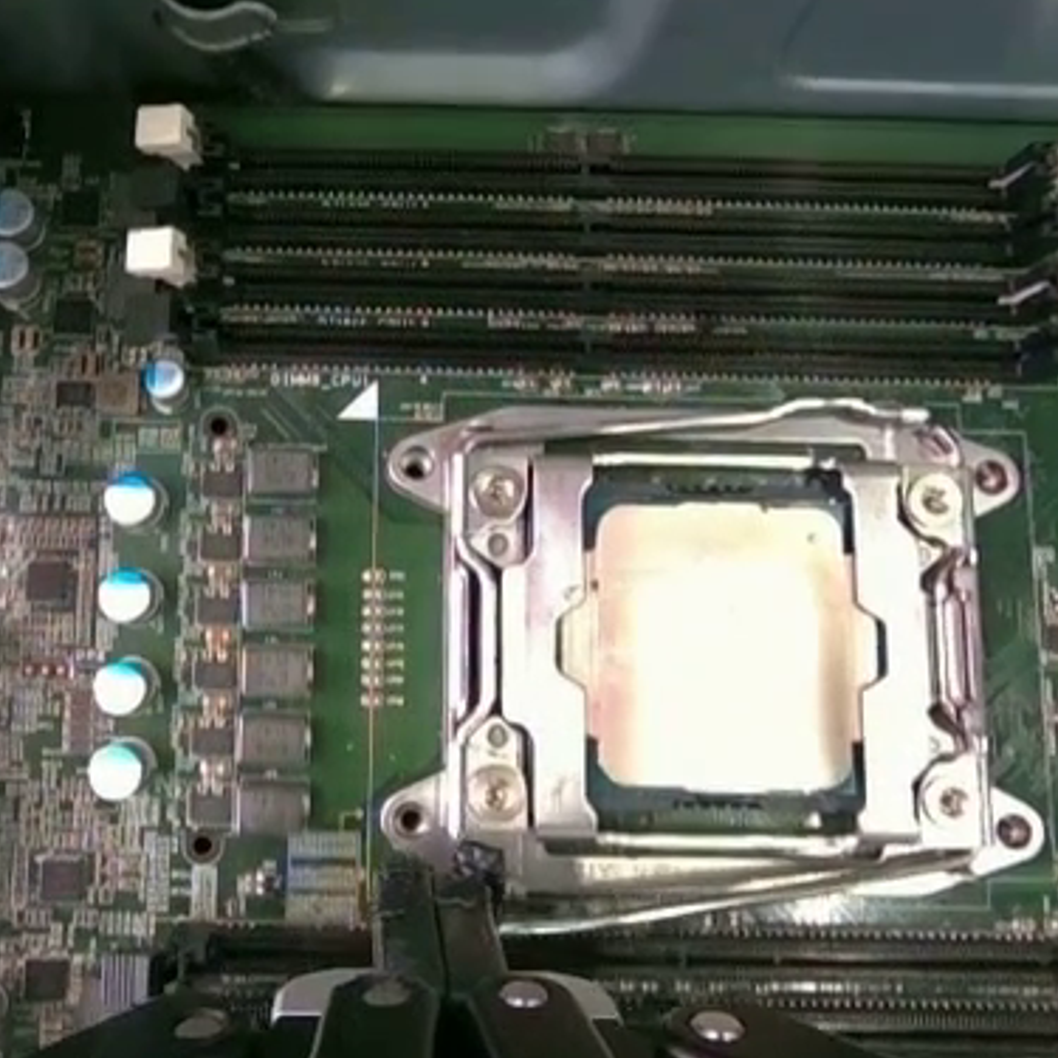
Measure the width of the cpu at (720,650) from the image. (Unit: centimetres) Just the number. 4.7
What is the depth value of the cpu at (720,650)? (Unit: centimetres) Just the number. 17.2
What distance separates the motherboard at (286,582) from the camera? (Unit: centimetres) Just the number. 17.6
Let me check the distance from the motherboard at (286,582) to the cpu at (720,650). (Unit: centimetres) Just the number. 6.8
